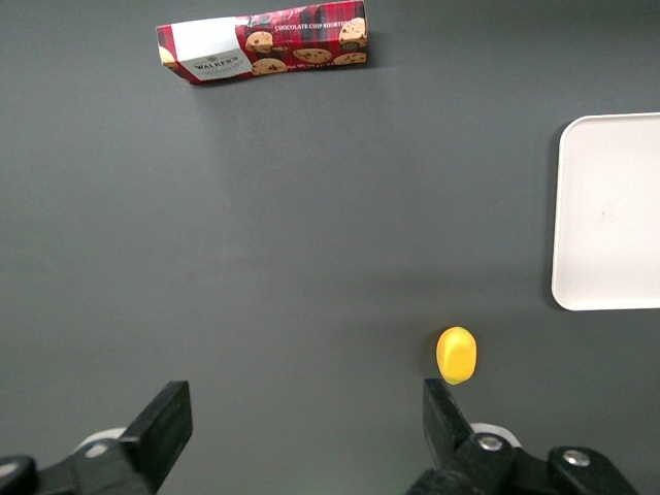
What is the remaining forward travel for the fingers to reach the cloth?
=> No cloth in view, so I can't say.
